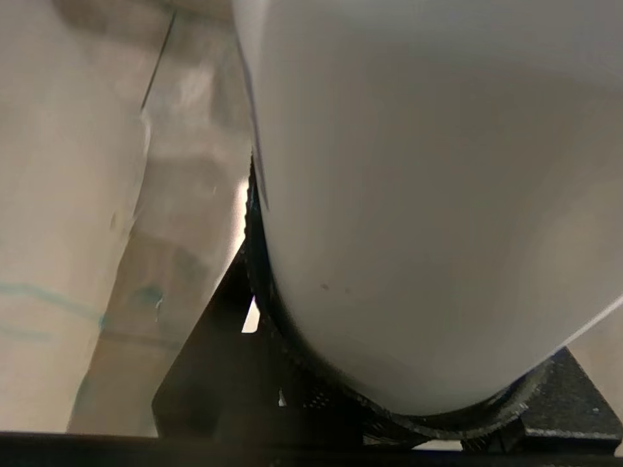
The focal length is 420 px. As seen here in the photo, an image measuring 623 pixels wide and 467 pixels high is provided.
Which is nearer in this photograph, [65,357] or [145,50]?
[65,357]

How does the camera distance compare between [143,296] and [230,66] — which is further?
[230,66]

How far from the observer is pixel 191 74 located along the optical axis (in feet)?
1.67

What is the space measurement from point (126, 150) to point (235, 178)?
0.12 meters

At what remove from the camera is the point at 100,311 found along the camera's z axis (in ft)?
1.26

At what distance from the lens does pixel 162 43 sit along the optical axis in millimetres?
513

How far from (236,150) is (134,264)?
0.562ft

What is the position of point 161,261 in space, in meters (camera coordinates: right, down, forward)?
(-0.155, 0.028, 0.432)

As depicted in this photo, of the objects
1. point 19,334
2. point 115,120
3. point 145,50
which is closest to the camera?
point 19,334

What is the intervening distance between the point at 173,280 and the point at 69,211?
0.14 m

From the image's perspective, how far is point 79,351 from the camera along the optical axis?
1.158 ft

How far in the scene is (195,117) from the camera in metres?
0.49

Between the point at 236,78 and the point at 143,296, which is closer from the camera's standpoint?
the point at 143,296

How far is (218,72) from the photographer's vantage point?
1.701ft

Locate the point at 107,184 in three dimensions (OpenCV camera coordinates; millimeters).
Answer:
(-178, -43, 366)

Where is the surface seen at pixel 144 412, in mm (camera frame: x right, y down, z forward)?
(-147, 158, 368)

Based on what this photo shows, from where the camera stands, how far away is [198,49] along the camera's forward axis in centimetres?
52.3

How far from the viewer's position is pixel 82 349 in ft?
1.18

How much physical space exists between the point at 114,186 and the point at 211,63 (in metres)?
0.23

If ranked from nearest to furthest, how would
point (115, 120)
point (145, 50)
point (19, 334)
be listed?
point (19, 334) → point (115, 120) → point (145, 50)

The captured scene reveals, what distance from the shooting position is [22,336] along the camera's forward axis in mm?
270

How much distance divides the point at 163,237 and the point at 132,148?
0.310 ft

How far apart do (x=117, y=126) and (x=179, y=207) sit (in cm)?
10.7
